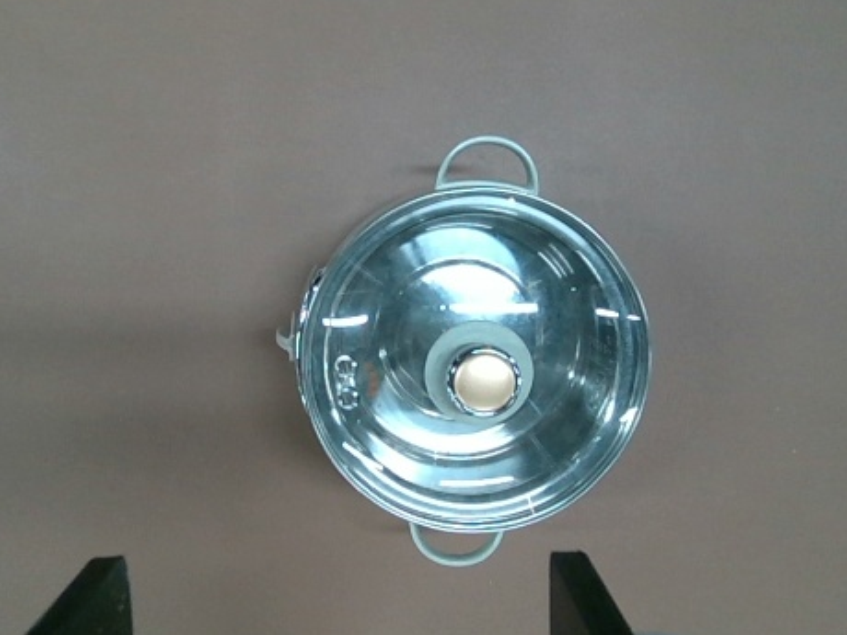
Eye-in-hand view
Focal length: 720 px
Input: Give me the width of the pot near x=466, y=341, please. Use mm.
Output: 246
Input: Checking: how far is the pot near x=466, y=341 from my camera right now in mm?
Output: 453
